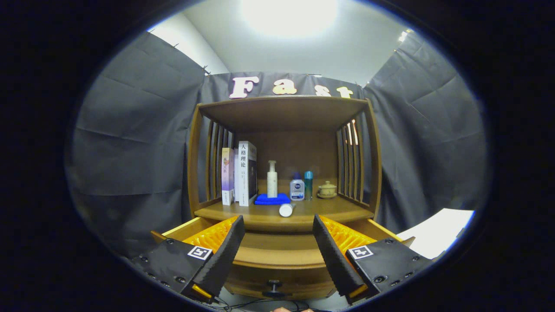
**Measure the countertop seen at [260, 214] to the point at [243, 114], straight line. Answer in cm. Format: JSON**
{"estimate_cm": 39.6}

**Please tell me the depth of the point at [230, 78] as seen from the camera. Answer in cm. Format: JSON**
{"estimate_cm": 114.4}

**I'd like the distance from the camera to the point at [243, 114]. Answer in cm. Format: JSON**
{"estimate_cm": 48.4}

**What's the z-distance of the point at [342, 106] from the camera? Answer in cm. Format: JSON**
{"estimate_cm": 39.8}

